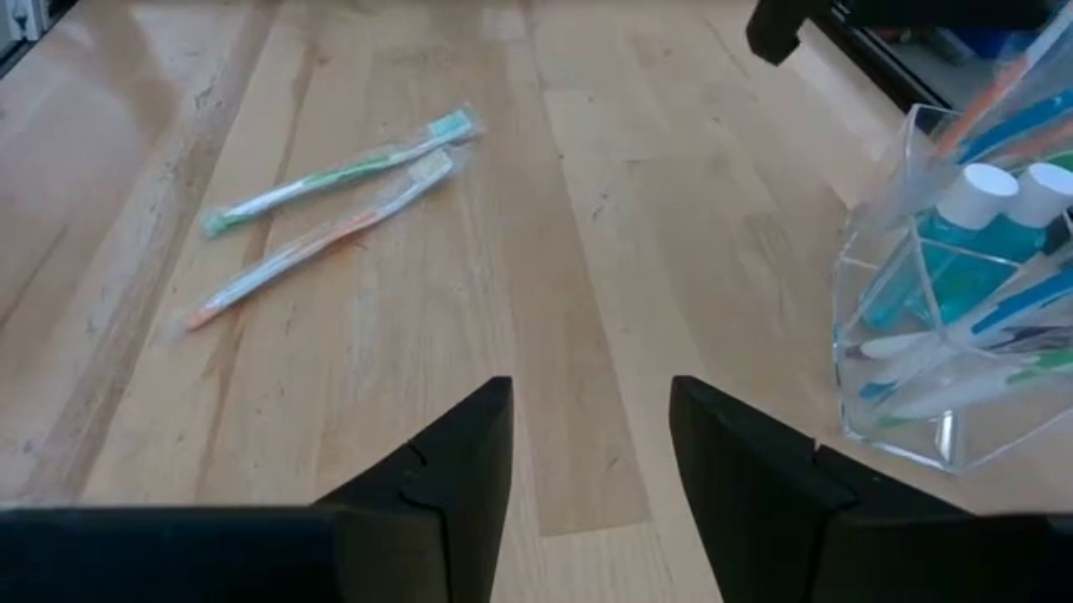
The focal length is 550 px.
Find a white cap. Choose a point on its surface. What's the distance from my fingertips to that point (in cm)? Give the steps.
Where the fingertips would meet: pixel (592, 397), depth ≈ 10.9 cm
White cap: pixel (984, 186), depth ≈ 22.8 cm
Ahead = object depth − fingertip depth = 22.8 − 10.9 = 11.9 cm
Right of the fingertips ≈ 17.8 cm
Down from the fingertips ≈ -6.9 cm
Total distance = √(ahead² + right² + down²) = √(11.9² + 17.8² + (-6.9)²) = 22.5 cm
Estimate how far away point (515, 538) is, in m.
0.22
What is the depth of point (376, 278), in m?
0.30
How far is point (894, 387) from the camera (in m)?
0.25
